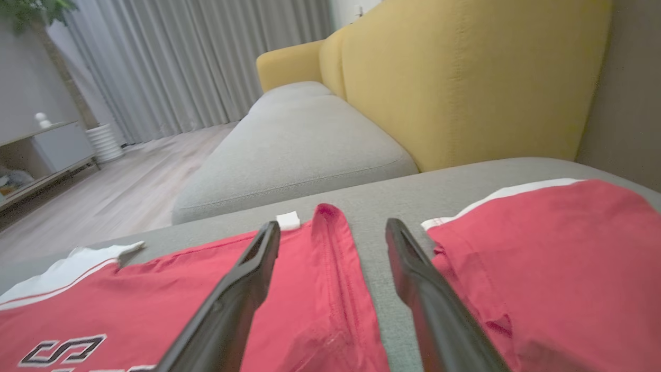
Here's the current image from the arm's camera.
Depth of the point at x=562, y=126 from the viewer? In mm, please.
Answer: 487 millimeters
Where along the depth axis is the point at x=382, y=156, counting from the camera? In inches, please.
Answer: 22.3 inches
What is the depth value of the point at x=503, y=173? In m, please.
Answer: 0.356 meters
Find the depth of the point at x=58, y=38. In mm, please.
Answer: 2681 millimeters
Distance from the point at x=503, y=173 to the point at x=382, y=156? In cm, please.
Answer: 24.9 centimeters
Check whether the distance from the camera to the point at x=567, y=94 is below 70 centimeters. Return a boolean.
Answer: true
